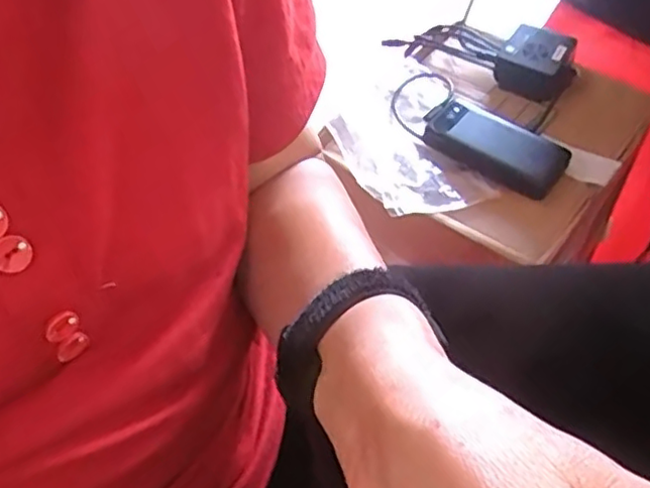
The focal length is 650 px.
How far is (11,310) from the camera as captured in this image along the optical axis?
0.217 metres

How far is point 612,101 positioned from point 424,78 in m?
0.220

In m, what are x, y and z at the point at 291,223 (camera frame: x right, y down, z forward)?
(-0.016, -0.010, 0.300)

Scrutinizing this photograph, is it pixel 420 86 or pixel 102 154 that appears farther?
pixel 420 86

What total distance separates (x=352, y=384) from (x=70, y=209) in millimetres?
113

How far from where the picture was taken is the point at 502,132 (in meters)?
0.727

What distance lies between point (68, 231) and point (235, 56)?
0.096m

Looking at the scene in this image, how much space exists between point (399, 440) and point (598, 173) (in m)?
0.612

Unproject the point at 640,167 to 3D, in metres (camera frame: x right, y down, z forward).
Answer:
(0.425, -0.103, 0.870)

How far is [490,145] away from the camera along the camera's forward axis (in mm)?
723

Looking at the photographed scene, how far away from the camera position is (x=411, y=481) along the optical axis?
152 mm

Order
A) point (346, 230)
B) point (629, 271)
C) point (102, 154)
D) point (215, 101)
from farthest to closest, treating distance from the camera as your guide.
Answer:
1. point (629, 271)
2. point (346, 230)
3. point (215, 101)
4. point (102, 154)

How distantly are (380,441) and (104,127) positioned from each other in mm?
136

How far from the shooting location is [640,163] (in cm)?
86.7

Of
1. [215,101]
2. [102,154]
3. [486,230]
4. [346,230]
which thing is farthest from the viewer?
[486,230]

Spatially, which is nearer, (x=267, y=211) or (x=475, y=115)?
(x=267, y=211)

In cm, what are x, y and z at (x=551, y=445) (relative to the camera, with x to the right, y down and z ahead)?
(5.5, 4.9, 15.6)

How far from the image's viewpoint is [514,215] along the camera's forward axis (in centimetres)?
69.3

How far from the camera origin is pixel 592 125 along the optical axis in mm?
762

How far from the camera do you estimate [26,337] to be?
0.224 meters

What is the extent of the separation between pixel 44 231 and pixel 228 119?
0.290 feet

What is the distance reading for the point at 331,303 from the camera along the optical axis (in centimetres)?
23.5

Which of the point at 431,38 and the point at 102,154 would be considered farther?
the point at 431,38
